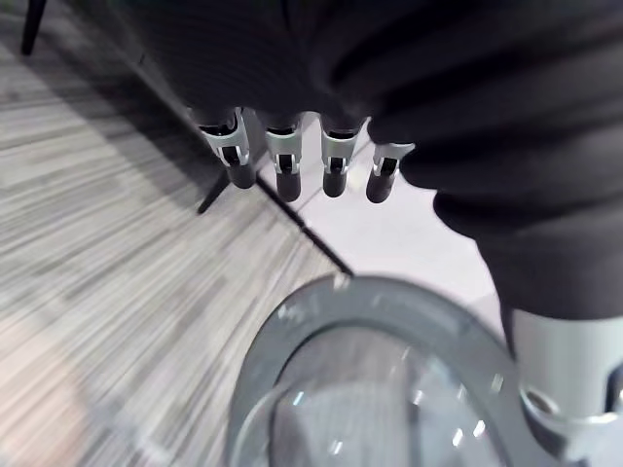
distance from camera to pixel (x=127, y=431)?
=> Estimated at 0.499 meters.
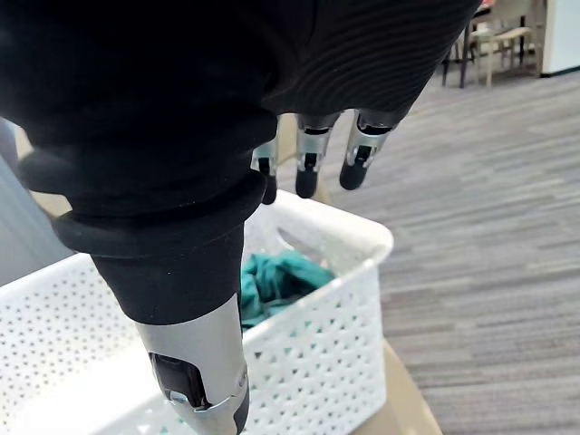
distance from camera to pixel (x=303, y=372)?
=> Estimated at 0.163 meters.
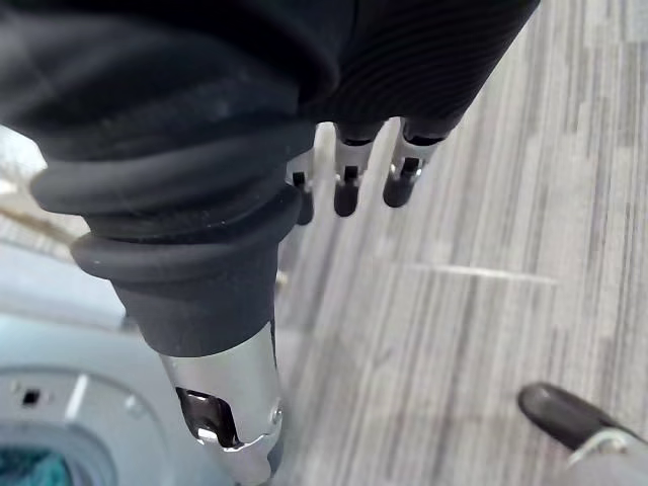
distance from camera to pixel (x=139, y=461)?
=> Estimated at 0.408 meters.
